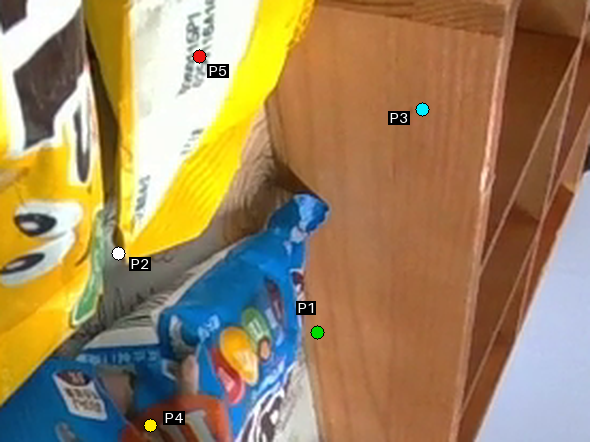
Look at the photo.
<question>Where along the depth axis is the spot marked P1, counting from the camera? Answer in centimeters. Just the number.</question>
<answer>28.3</answer>
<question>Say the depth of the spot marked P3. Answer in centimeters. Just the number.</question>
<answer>19.0</answer>
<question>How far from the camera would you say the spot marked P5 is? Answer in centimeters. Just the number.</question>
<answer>13.1</answer>
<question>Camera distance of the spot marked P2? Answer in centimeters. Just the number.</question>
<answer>14.6</answer>
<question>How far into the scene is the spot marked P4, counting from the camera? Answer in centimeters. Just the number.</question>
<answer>13.1</answer>
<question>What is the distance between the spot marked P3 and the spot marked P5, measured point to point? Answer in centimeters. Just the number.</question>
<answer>7.0</answer>
